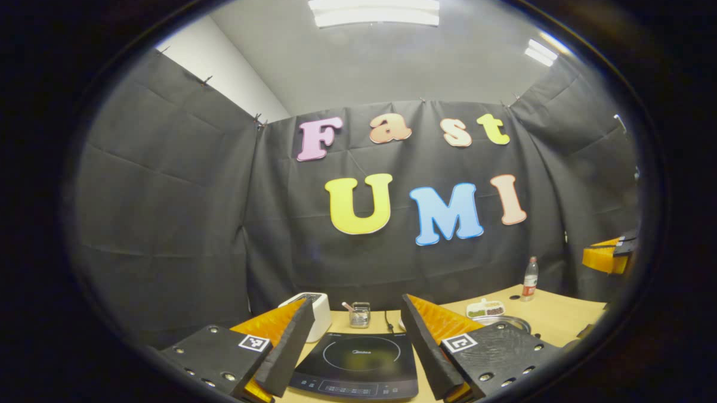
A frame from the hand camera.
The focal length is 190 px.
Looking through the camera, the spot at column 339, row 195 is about 101.2 cm away.
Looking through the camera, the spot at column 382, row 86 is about 215.2 cm away.
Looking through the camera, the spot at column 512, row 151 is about 94.5 cm away.
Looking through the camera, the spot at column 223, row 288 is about 69.7 cm away.
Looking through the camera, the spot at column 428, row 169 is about 100.9 cm away.
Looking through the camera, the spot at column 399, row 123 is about 114.1 cm away.
